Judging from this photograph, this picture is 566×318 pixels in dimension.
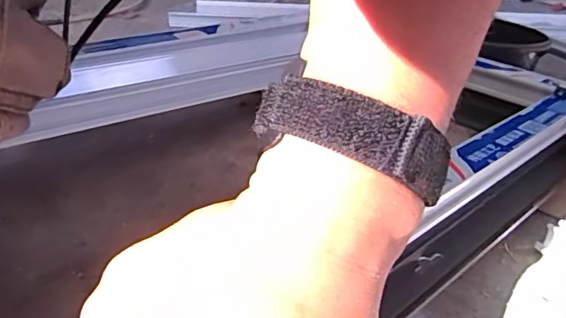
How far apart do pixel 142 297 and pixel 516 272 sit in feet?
1.052

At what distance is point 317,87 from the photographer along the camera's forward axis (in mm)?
167

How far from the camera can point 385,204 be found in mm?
168

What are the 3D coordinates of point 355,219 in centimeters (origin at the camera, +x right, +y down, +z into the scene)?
(2.3, 2.0, 16.4)

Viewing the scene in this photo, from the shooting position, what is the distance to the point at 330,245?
0.531ft

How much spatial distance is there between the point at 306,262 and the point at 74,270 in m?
0.250

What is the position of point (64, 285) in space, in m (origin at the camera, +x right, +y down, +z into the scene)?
(-0.151, 0.087, 0.337)

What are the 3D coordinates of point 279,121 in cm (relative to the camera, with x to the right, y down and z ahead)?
(-0.1, -1.2, 17.6)

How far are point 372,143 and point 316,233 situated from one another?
0.111 feet

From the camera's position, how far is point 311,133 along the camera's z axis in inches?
6.50

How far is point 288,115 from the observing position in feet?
0.568

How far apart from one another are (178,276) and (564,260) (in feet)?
1.385

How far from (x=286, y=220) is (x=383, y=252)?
0.119 ft

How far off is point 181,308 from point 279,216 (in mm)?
46

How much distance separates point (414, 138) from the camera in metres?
0.160

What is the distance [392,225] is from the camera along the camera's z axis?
17.3 cm

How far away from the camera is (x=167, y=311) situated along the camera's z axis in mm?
168

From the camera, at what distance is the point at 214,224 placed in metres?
0.178
